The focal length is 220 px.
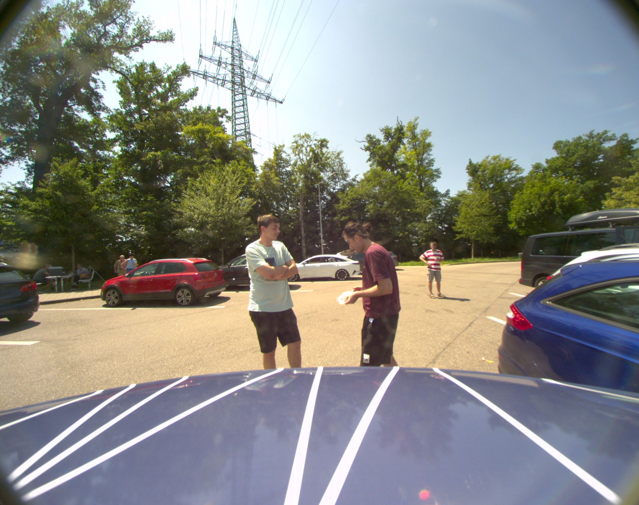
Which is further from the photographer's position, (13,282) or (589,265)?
(13,282)

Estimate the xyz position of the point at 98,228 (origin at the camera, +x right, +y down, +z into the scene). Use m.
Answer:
(-12.14, -1.43, 12.25)

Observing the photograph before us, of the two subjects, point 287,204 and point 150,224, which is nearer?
point 150,224

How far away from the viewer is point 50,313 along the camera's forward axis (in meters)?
7.16

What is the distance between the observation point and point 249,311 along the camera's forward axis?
2065 millimetres

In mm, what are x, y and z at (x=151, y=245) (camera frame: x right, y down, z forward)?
(-14661, -822, 19480)

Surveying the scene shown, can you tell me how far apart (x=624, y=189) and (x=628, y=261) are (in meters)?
19.5

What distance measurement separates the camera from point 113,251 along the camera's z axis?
19504 millimetres

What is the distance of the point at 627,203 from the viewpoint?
47.8 feet

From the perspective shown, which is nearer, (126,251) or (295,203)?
(126,251)

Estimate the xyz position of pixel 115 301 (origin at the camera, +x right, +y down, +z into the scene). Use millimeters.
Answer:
(-6433, 1449, 7038)

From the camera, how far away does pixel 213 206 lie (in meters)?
16.9

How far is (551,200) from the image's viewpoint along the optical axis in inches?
932

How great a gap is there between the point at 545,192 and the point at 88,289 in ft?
127

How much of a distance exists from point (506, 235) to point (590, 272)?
43027mm

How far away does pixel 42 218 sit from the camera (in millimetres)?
10941

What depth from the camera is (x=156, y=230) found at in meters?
20.7

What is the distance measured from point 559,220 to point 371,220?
18.9 metres

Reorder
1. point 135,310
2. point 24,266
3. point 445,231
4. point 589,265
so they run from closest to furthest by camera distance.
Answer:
point 589,265
point 135,310
point 24,266
point 445,231

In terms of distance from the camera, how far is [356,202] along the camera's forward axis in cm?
2618

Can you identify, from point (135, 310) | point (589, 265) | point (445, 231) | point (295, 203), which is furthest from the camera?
point (445, 231)

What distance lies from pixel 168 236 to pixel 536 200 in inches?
1553

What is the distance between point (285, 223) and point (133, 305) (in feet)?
59.1
